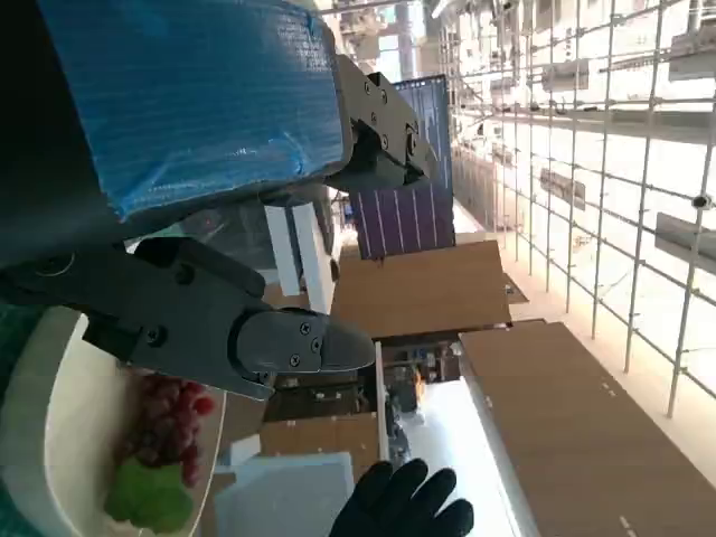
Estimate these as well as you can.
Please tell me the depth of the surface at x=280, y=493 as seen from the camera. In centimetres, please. It's roughly 115.2 cm from the lens.
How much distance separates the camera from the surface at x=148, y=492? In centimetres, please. The camera is 35.7 cm from the surface at x=148, y=492.
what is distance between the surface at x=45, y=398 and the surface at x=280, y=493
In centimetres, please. Just about 103.0 cm.
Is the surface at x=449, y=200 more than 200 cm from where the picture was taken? no
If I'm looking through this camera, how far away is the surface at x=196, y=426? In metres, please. That's 0.403 m.
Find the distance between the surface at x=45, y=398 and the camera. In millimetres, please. Its depth is about 259 mm.
